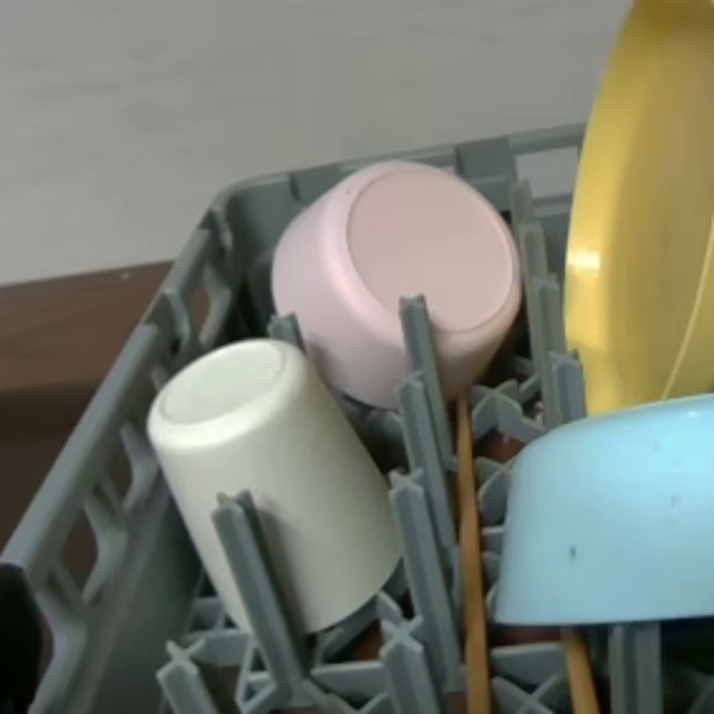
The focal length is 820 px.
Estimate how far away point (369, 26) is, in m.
0.544
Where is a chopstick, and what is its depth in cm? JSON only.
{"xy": [478, 677], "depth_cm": 25.5}
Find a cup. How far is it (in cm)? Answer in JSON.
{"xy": [248, 430], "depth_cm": 25.1}
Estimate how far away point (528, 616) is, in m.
0.192
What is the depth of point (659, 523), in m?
0.178
